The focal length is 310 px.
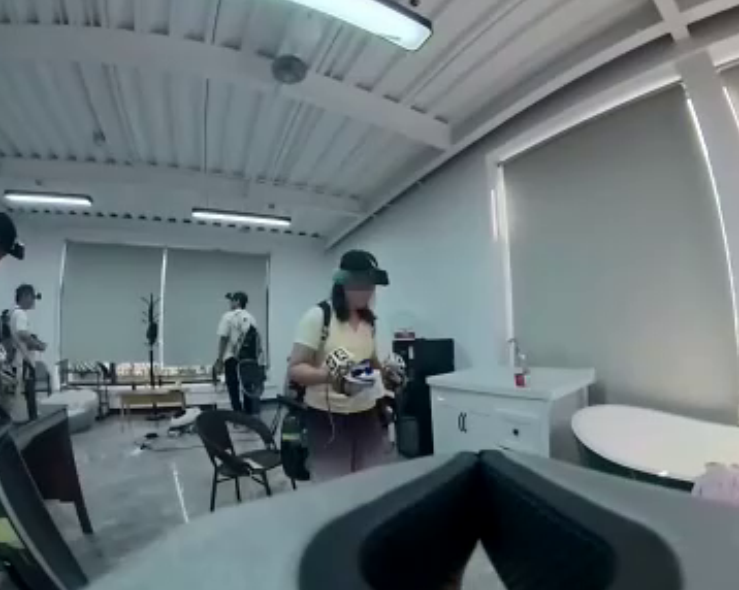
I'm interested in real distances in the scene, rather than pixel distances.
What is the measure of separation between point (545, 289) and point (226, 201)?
383.3 cm

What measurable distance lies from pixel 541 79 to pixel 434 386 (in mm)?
2271

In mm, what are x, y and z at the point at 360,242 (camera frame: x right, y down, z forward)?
(-153, -794, 4827)

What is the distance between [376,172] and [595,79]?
243.4 cm

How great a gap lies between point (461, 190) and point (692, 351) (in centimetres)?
226.9

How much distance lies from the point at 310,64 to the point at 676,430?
3096mm

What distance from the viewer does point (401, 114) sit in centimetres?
230.9

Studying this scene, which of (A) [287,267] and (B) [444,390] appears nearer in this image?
(B) [444,390]

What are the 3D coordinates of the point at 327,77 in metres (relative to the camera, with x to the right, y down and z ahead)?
(-0.386, -1.524, 2.051)

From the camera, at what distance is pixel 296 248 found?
4820 mm

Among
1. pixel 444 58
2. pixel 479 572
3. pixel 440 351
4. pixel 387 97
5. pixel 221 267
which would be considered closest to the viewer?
pixel 479 572

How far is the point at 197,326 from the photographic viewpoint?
4.431 m

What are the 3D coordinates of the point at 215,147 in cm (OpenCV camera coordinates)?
(-157.6, -141.1, 299.9)

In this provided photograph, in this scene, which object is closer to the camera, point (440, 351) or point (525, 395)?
point (525, 395)

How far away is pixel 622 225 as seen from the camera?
1.437m

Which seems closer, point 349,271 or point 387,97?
point 349,271

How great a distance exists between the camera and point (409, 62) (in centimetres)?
187.4

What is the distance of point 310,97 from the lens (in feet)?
6.675

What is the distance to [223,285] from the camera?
15.027 ft

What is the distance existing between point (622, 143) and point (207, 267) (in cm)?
495.7

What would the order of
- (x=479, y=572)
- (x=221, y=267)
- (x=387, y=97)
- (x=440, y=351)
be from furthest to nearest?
1. (x=221, y=267)
2. (x=440, y=351)
3. (x=387, y=97)
4. (x=479, y=572)

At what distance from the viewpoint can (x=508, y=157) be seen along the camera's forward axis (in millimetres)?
2311

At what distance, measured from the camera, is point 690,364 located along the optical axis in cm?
102.8
